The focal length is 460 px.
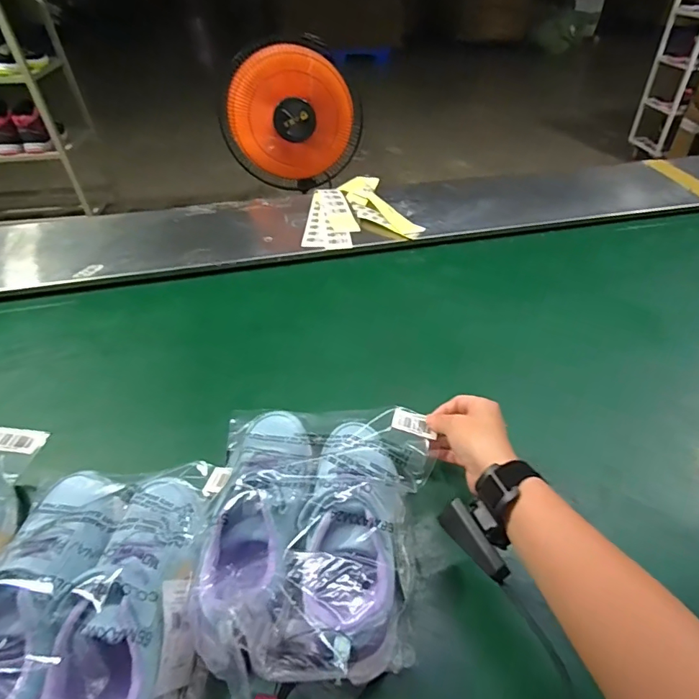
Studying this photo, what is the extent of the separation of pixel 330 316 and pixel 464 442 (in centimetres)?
40.8

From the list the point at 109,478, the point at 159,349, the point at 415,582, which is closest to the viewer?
the point at 415,582

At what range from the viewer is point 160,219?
0.955 meters

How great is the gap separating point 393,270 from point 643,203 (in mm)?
597

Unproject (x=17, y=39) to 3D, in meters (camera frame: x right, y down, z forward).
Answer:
(-0.958, -0.906, 1.346)

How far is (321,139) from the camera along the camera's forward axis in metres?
1.052

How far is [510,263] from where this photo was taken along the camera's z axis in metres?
0.882

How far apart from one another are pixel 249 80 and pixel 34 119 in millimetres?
964

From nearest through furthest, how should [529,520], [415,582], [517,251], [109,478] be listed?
1. [529,520]
2. [415,582]
3. [109,478]
4. [517,251]

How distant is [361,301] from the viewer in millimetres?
809

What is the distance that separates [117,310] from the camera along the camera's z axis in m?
0.766

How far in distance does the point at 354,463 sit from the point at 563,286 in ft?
2.016

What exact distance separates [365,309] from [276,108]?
1.721ft

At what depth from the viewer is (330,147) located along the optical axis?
3.524ft

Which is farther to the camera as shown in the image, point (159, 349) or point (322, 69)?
point (322, 69)

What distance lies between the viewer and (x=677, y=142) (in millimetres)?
2117

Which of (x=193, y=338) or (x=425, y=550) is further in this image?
(x=193, y=338)

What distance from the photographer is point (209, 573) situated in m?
0.423

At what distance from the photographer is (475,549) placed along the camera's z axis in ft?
1.297

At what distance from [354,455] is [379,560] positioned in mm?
104

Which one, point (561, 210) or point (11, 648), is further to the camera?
point (561, 210)

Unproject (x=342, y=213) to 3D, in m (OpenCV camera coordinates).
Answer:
(-0.012, -0.283, 0.931)

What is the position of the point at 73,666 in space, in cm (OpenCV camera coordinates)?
(-20.3, 23.4, 37.4)
